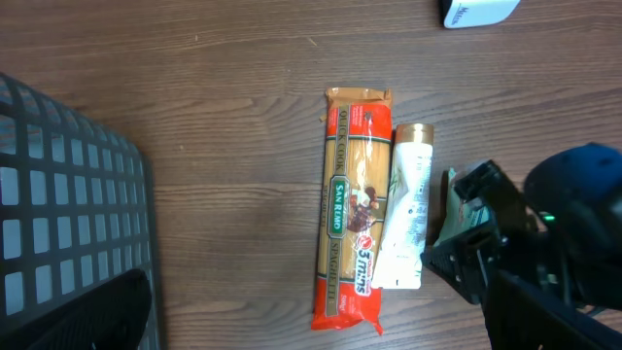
Is the long packet at pixel column 355, row 188 sitting left or right of the fingertips? Answer in a sentence.
From the hand's current position, the long packet at pixel column 355, row 188 is to the right.
For this image, determine the depth of the long packet at pixel column 355, row 188. Use cm. A rough figure will do. Answer in a sentence.
The long packet at pixel column 355, row 188 is at a depth of 40cm.
